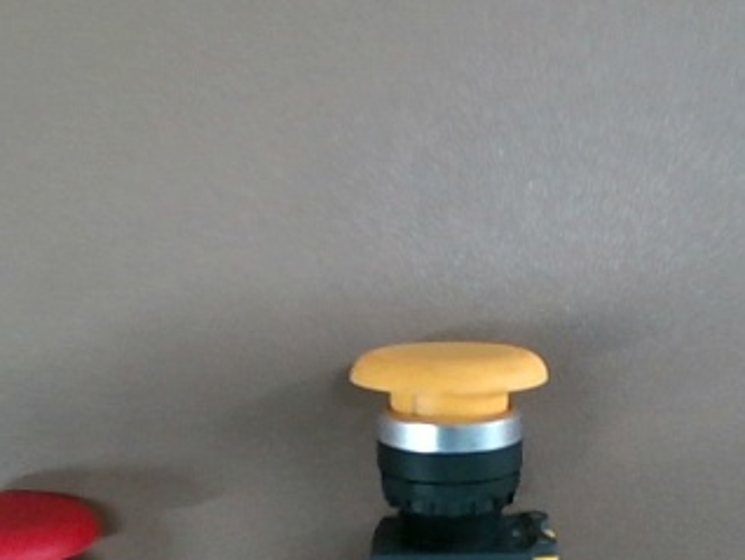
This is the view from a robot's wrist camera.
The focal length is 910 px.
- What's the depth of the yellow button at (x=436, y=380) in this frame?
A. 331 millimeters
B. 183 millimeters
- B
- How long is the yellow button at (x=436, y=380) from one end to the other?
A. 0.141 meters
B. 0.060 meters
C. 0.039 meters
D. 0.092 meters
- C
